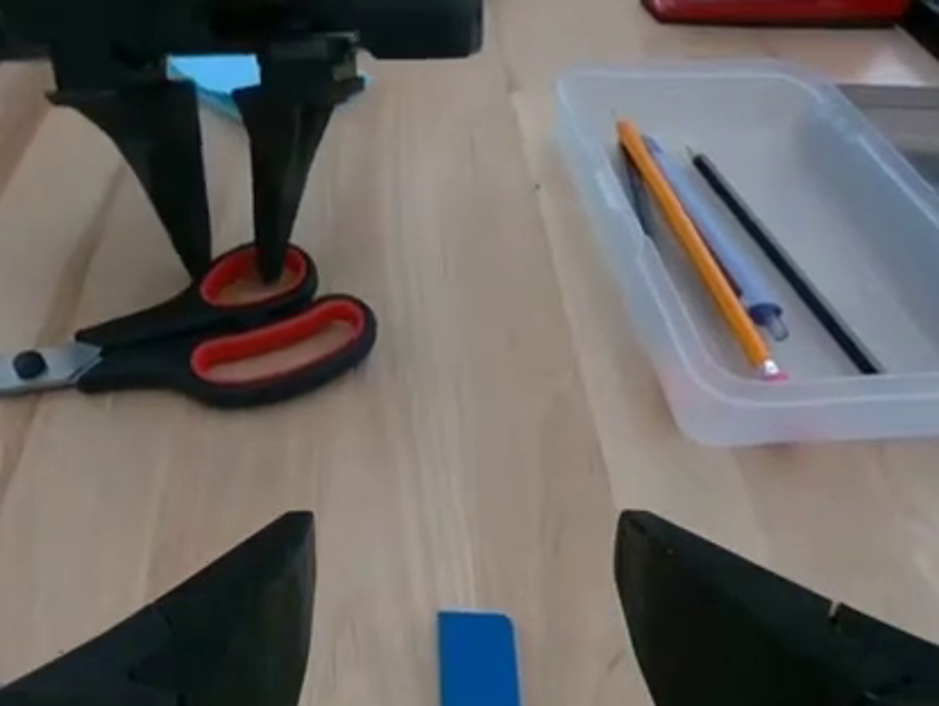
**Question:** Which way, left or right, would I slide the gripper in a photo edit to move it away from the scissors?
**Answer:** Right.

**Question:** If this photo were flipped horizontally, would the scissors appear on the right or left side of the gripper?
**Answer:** Right.

